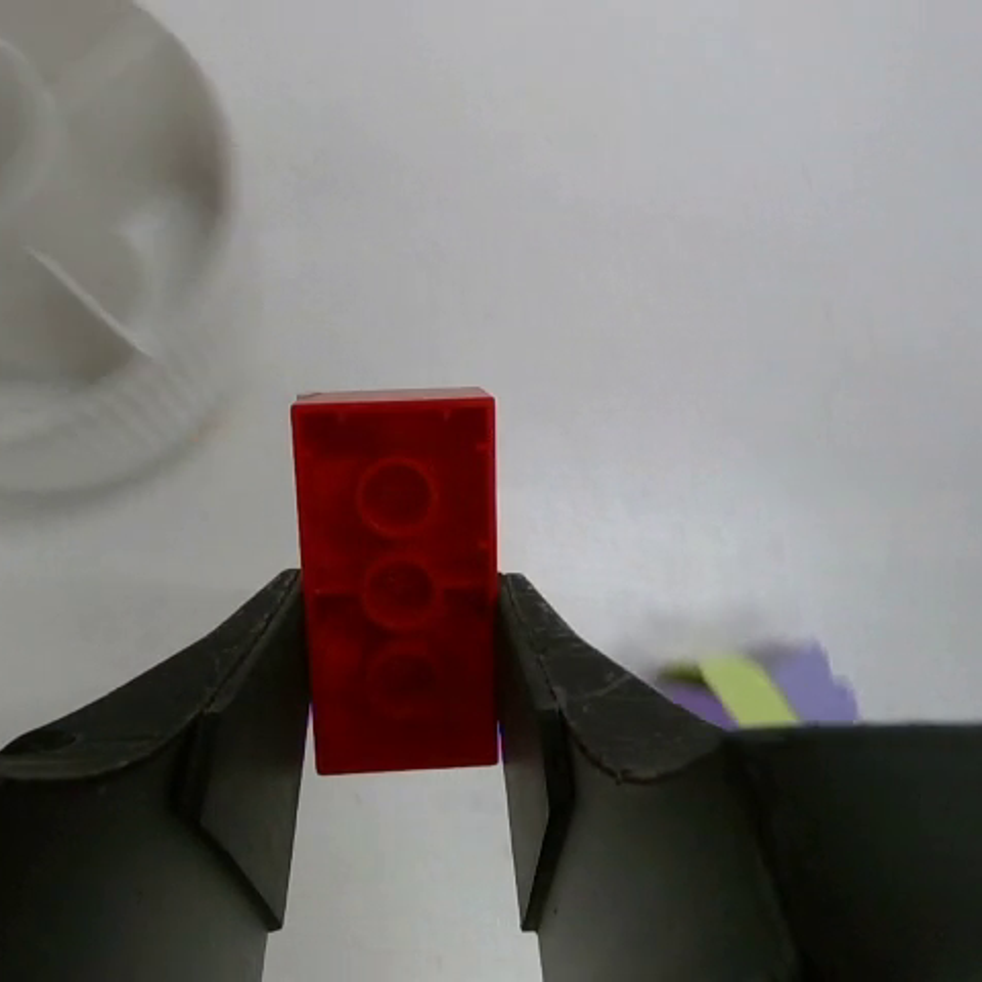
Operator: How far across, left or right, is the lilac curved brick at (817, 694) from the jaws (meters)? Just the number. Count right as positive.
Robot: +0.136
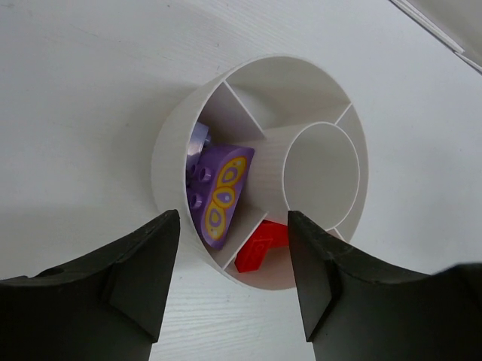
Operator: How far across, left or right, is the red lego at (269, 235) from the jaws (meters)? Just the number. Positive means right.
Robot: +0.024
